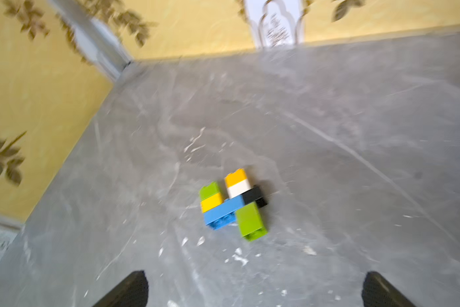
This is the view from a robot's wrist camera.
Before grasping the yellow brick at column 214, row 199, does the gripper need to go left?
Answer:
Yes.
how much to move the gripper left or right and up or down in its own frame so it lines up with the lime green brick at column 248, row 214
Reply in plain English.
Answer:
The sideways and vertical offset from the gripper's axis to the lime green brick at column 248, row 214 is 0.006 metres left and 0.121 metres down.
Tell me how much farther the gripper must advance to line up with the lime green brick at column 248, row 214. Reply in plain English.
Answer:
Counting only the direction the gripper points, the lime green brick at column 248, row 214 is ahead of the jaw tips by 0.183 metres.
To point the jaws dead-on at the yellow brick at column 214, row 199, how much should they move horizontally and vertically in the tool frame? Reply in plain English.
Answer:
Aligning the claw with the yellow brick at column 214, row 199 in the gripper frame takes 0.058 metres left and 0.122 metres down.
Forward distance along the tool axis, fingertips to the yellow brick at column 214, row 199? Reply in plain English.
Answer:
Ignoring sideways offset, the yellow brick at column 214, row 199 is ahead of the fingertips along the gripper's axis by 0.216 metres.
